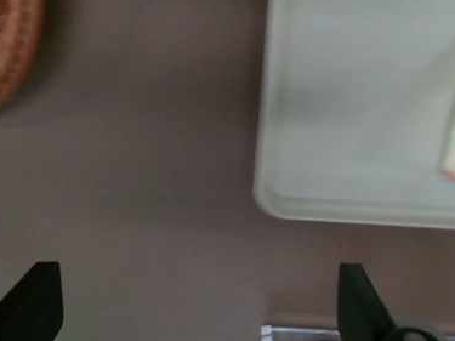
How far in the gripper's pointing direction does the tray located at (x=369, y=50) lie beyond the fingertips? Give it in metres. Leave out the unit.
0.230

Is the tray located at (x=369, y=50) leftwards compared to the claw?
No.

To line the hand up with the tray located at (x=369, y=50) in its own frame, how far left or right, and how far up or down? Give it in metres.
0.119 to the right, 0.070 up

